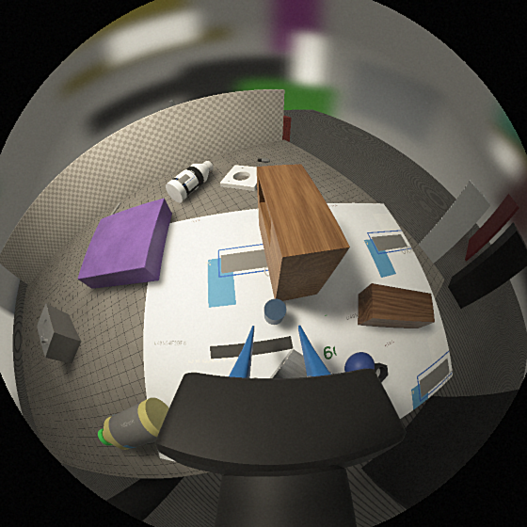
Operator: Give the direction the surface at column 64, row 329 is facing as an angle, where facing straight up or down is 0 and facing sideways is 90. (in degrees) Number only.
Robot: 90
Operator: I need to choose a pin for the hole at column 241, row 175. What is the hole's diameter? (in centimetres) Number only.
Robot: 4.2
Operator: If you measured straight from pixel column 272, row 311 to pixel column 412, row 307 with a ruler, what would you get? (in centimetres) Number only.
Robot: 20.4
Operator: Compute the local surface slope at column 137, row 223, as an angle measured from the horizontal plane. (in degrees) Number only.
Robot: 0
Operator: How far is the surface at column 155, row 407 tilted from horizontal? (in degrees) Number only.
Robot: 90
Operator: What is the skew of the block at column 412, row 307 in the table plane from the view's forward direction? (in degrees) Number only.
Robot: 77
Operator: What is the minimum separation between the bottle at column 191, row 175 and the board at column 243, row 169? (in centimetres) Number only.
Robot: 3.7
